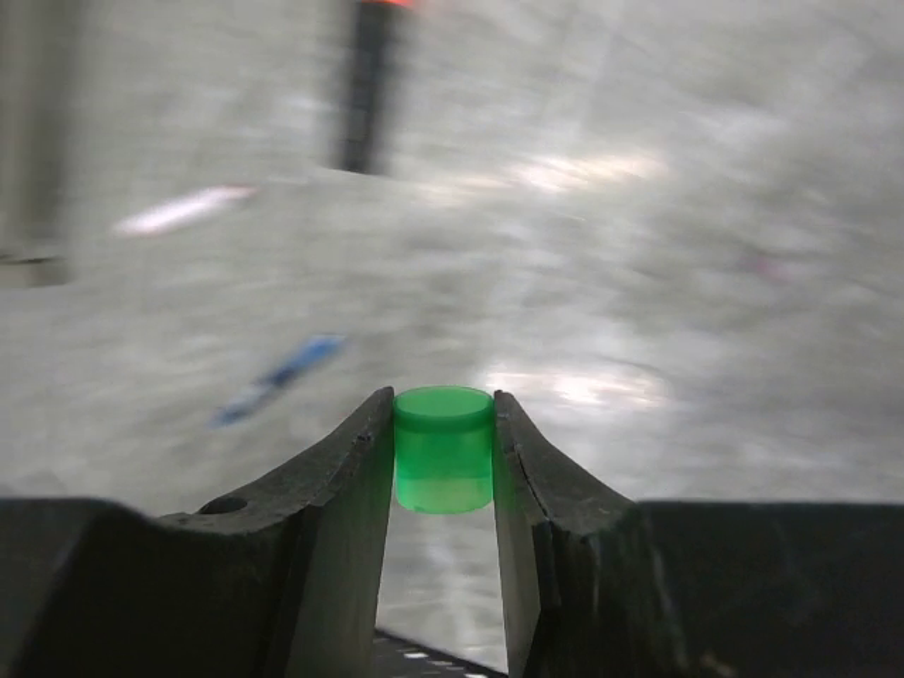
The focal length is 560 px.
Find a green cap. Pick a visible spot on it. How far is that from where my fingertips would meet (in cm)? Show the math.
Where the fingertips would meet: pixel (443, 406), depth ≈ 14.9 cm
Green cap: pixel (444, 423), depth ≈ 13.2 cm
Forward = object depth − fingertip depth = 13.2 − 14.9 = -1.7 cm
Right of the fingertips ≈ 0.1 cm
Down from the fingertips ≈ 0.2 cm
Distance = √(forward² + right² + down²) = √((-1.7)² + 0.1² + 0.2²) = 1.7 cm
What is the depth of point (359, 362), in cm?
29.4
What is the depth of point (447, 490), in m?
0.138
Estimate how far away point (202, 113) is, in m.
0.324
